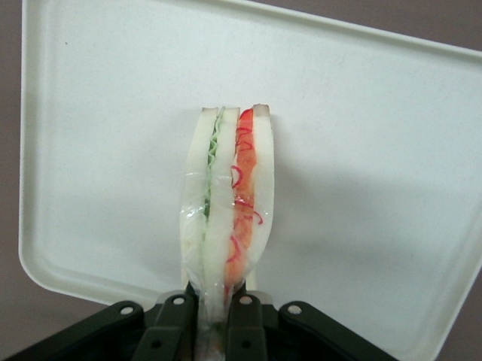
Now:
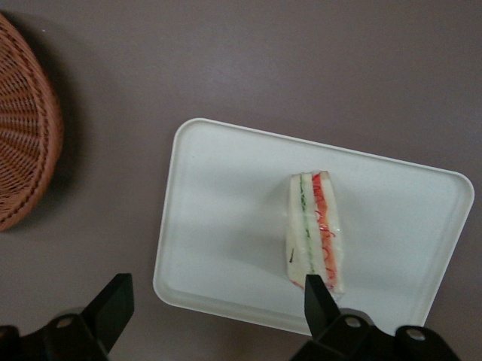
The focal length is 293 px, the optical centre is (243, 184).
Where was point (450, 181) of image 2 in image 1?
out of view
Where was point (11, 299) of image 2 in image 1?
out of view
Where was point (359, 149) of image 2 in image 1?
[346, 25]
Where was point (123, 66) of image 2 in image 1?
out of view
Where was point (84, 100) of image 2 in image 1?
out of view
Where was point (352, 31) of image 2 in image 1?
out of view
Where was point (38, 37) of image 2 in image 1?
out of view
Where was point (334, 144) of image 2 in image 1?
[301, 15]
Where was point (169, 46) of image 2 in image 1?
out of view
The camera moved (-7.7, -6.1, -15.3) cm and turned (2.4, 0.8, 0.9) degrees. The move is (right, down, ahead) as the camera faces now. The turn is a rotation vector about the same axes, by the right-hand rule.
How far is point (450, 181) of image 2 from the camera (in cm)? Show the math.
Match in image 1: out of view, so can't triangulate
Estimated depth ≈ 36.3 cm
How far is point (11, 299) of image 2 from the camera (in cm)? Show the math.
Match in image 1: out of view, so can't triangulate
Estimated depth ≈ 44.3 cm
